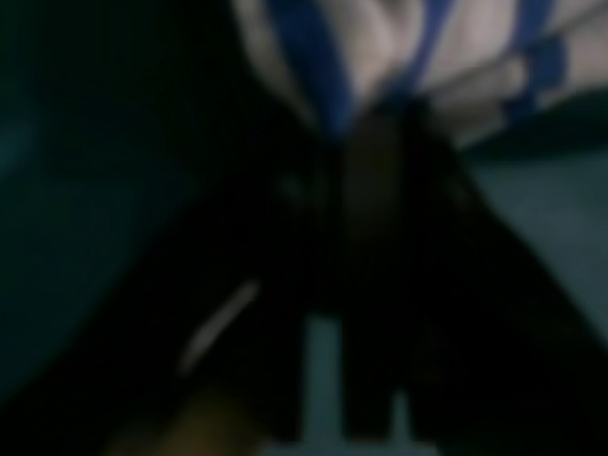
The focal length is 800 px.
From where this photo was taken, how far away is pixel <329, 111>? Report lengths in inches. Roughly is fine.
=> 4 in.
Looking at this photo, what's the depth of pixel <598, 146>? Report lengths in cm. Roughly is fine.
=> 14 cm.
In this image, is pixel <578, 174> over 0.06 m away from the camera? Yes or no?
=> Yes.
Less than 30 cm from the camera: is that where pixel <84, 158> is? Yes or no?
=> Yes.
